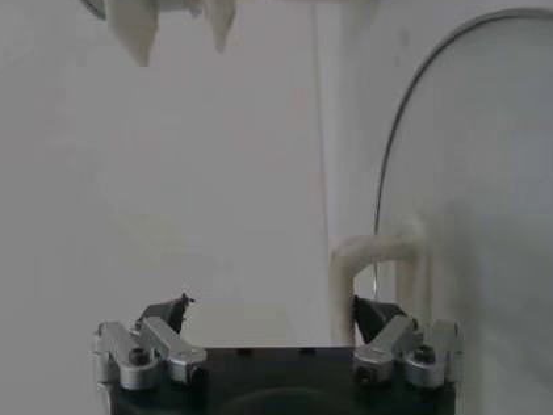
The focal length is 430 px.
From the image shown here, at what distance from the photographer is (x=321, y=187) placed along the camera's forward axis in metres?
0.590

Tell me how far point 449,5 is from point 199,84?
38.0 centimetres

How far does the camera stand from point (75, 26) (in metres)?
0.541

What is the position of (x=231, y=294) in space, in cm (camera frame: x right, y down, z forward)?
(-6.0, 11.5, 57.1)

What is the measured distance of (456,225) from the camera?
10.07 inches

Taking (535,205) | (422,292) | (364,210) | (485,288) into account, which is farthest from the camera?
(364,210)

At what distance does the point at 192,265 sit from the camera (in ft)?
1.857

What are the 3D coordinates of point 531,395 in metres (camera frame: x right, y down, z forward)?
(0.111, 0.083, 0.197)

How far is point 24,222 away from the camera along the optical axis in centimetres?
53.1

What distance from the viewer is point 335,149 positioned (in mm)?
526

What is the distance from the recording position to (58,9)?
0.538 meters

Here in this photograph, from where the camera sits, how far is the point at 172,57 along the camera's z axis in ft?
1.839

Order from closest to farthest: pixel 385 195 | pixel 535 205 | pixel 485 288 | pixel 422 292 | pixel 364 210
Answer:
1. pixel 535 205
2. pixel 485 288
3. pixel 422 292
4. pixel 385 195
5. pixel 364 210

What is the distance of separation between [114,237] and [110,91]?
0.190 metres

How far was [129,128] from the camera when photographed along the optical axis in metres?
0.552

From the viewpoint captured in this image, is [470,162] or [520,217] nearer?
[520,217]

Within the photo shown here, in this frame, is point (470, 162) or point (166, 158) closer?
point (470, 162)

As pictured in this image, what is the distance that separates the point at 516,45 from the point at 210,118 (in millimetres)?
426

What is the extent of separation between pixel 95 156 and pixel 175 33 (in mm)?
194

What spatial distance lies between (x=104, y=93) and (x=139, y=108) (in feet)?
0.161

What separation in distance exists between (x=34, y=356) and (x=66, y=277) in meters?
0.110

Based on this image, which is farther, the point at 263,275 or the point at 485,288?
the point at 263,275

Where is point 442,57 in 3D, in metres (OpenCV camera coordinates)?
(0.097, -0.088, 0.260)
